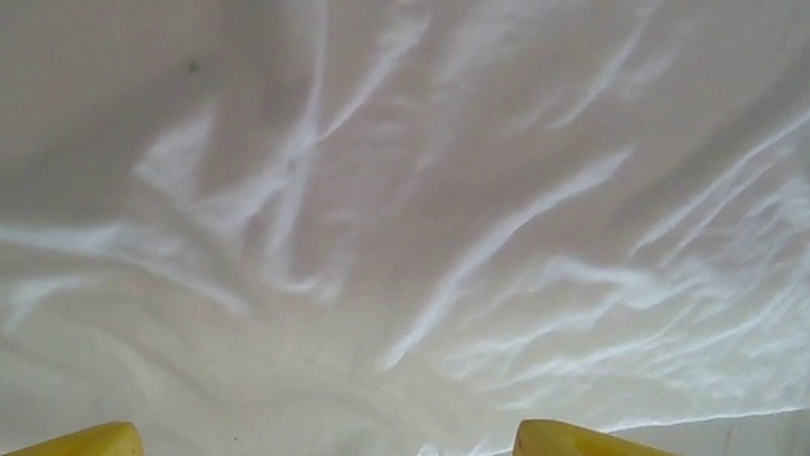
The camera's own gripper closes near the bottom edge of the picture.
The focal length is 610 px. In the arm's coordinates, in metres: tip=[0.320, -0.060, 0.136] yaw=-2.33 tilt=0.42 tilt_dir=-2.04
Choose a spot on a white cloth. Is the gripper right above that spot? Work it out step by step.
White cloth: at (322, 170)
Spot straight below the gripper: (183, 228)
Error right in the picture ~ 0.050 m
Error up in the picture ~ 0.014 m
Picture right, in the arm's axes = (cos(yaw), sin(yaw)) = (cos(-2.33), sin(-2.33)) = (-0.688, -0.725)
Picture up, in the arm's axes = (-sin(yaw), cos(yaw)) = (0.725, -0.688)
Move = error right * picture right + error up * picture up = 0.050 * (-0.688, -0.725) + 0.014 * (0.725, -0.688) = (-0.024, -0.046) m
Target = tip + move = (0.320, -0.060) + (-0.024, -0.046) = (0.296, -0.106) m
Length of the move = sqrt((-0.024)**2 + (-0.046)**2) = 0.052 m
Lined up (within 0.02 m)? 0.052 >= 0.02, so no
